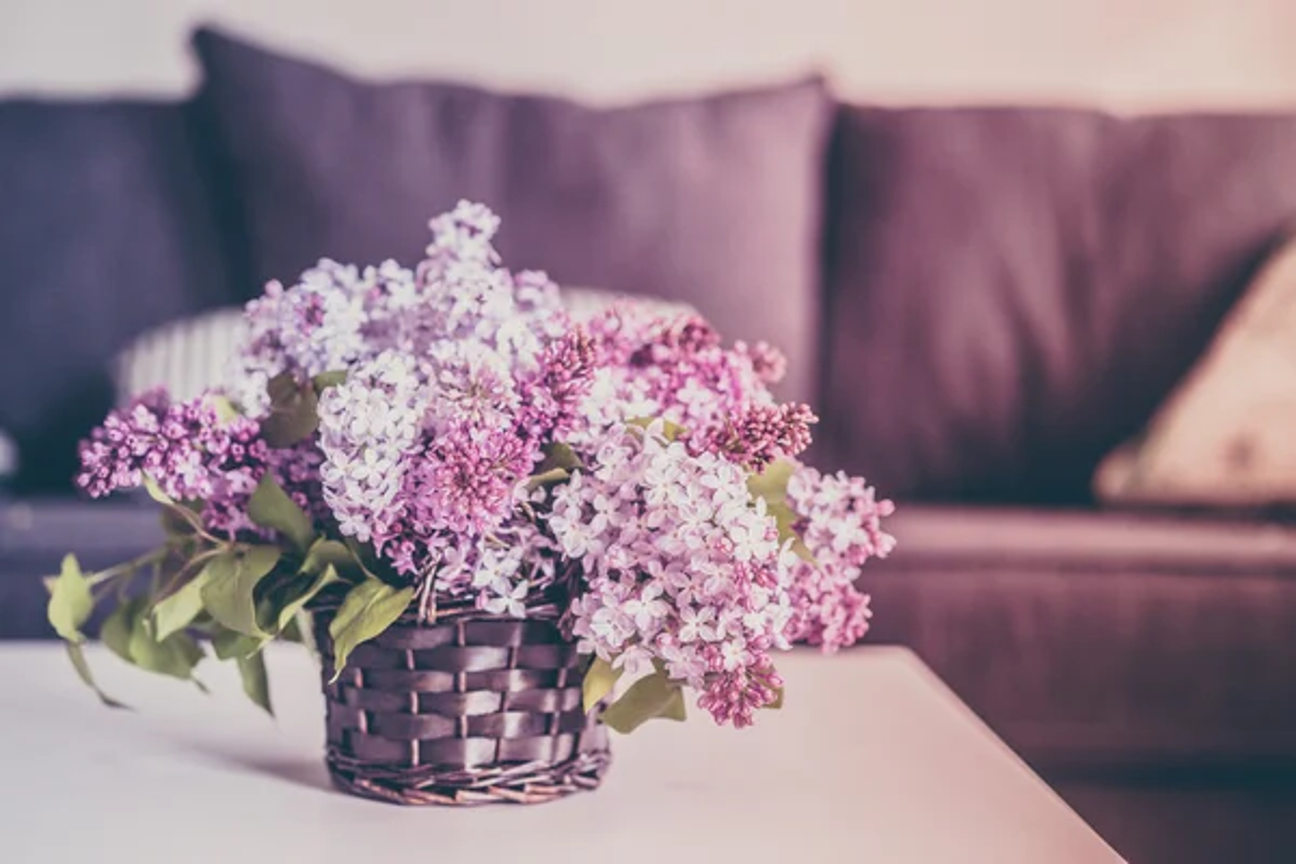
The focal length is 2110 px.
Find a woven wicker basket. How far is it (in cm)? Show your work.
Location: (461, 713)
Opposite edges: (327, 705), (605, 729)
Span in pixels = sqrt((605 - 327)^2 + (729 - 705)^2) = 279 px
Real span ≈ 14.3 cm
Depth = focal length * real span / span in pixels = 2110 * 14.3 / 279 = 108.1 cm
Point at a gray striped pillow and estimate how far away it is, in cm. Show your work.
Location: (223, 335)
Opposite edges: (115, 366), (685, 305)
Span in pixels = sqrt((685 - 115)^2 + (366 - 305)^2) = 573 px
Real span ≈ 56.9 cm
Depth = focal length * real span / span in pixels = 2110 * 56.9 / 573 = 209.5 cm
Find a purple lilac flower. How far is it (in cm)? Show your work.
Location: (675, 567)
Opposite edges: (597, 441), (759, 707)
Span in pixels = sqrt((759 - 597)^2 + (707 - 441)^2) = 311 px
Real span ≈ 15.0 cm
Depth = focal length * real span / span in pixels = 2110 * 15.0 / 311 = 101.8 cm
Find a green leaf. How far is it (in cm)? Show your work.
Location: (366, 616)
Opposite edges: (333, 679), (394, 588)
Span in pixels = sqrt((394 - 333)^2 + (679 - 588)^2) = 110 px
Real span ≈ 5.4 cm
Depth = focal length * real span / span in pixels = 2110 * 5.4 / 110 = 103.6 cm
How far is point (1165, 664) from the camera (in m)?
1.785
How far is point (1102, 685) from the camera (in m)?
1.788
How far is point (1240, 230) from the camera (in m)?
2.266
